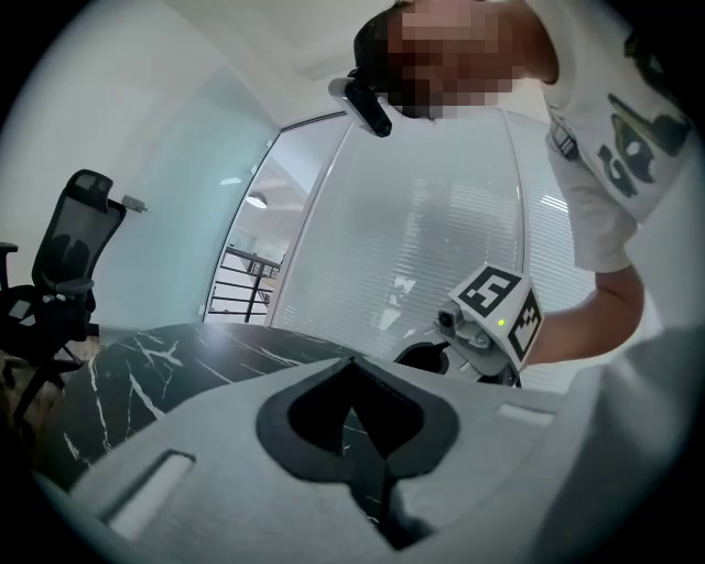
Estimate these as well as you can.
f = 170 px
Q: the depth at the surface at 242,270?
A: About 1919 millimetres
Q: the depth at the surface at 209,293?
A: About 1383 millimetres
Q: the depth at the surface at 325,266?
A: About 853 millimetres
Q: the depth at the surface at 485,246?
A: About 596 millimetres
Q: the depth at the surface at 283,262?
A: About 935 millimetres
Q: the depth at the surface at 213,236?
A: About 1267 millimetres
